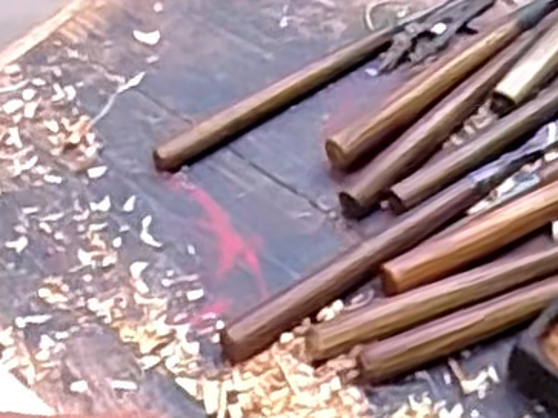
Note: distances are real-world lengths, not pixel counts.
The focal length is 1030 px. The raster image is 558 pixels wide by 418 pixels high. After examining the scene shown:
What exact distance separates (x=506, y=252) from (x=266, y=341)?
129 millimetres

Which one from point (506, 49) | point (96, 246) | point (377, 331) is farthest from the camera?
point (506, 49)

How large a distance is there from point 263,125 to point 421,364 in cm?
17.5

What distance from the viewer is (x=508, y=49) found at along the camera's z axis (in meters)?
0.594

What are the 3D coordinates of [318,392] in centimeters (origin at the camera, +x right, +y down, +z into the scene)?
(1.9, 8.6, 48.0)

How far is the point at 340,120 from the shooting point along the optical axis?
0.582 meters

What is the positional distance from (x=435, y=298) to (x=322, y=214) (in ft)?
0.283

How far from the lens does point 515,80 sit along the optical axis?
0.576 m

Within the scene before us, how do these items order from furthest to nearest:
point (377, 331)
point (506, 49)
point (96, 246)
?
point (506, 49) > point (96, 246) > point (377, 331)

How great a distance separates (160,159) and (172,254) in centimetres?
5.8

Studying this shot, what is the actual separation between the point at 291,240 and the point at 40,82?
0.188m

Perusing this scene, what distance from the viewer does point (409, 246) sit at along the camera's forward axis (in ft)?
1.686

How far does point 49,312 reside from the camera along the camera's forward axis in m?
0.512

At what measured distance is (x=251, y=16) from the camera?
2.099 ft

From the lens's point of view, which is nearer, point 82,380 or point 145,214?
point 82,380

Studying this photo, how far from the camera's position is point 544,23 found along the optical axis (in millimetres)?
606

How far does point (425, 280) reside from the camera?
50.0 cm

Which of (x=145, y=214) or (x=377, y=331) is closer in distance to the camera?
(x=377, y=331)

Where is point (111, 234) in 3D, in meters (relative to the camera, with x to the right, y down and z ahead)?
(-0.087, 0.013, 0.541)

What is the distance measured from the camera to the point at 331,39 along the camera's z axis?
0.627 m

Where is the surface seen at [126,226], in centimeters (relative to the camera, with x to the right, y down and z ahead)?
(-8.0, 0.9, 54.4)

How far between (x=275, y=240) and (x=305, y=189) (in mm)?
39

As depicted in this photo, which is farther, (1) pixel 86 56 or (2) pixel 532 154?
(1) pixel 86 56
